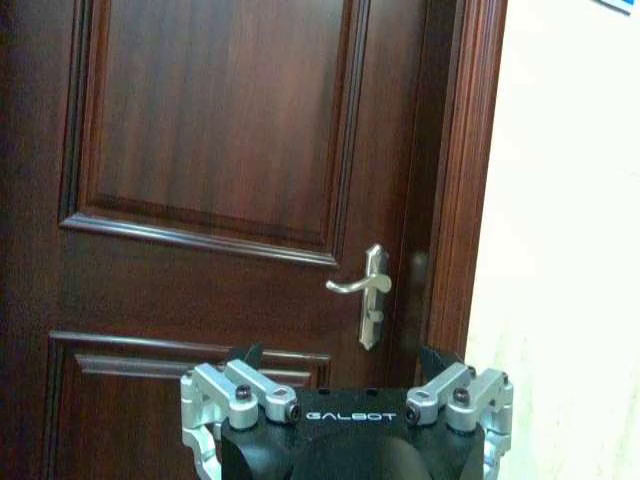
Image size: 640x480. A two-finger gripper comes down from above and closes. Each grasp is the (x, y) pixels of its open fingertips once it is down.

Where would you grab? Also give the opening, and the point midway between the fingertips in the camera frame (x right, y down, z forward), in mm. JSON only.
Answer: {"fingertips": [[354, 269], [354, 294]], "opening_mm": 34, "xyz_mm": [49, 52, 570]}

